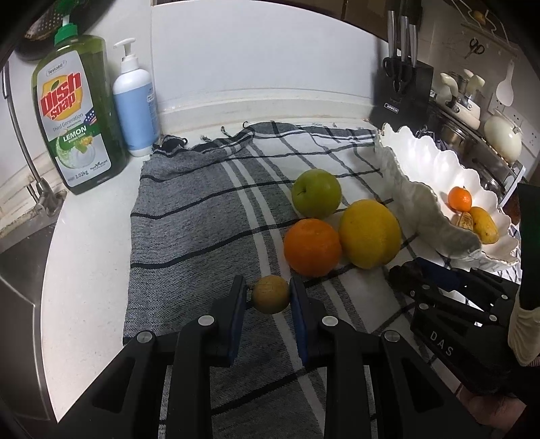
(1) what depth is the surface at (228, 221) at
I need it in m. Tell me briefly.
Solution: The distance between the lens and the surface at (228, 221) is 0.195 metres.
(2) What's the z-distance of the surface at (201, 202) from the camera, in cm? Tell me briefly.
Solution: Relative to the camera, the surface at (201, 202) sits at a depth of 20.6 centimetres.
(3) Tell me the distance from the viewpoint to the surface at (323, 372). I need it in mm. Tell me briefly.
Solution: Relative to the camera, the surface at (323, 372) sits at a depth of 116 millimetres.
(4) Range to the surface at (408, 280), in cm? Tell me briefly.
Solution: The distance from the camera to the surface at (408, 280) is 14.7 centimetres.
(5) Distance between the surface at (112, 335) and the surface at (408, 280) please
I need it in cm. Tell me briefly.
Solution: The surface at (112, 335) and the surface at (408, 280) sit about 25.1 centimetres from each other.
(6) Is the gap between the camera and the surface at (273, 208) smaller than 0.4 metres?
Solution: yes
